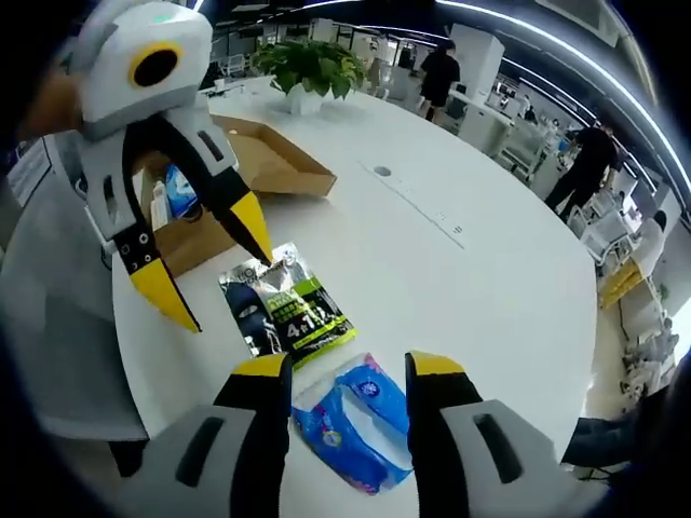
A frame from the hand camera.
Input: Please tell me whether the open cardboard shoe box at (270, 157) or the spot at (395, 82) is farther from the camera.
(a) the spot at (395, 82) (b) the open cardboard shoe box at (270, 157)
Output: a
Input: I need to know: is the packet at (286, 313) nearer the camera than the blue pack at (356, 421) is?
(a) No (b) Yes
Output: a
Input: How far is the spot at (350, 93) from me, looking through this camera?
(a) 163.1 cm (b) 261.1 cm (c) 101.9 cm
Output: c
